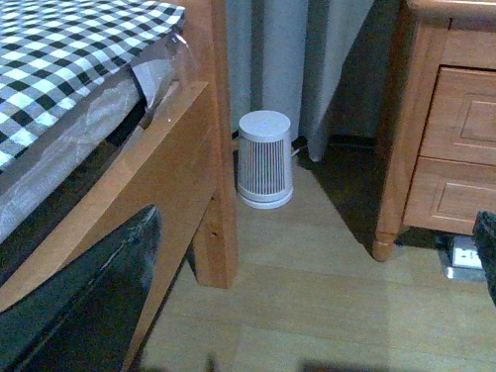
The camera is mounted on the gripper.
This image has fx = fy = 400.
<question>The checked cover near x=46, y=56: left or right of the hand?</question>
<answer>left</answer>
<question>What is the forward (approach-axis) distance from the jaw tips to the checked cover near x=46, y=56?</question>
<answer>around 0.189 m</answer>
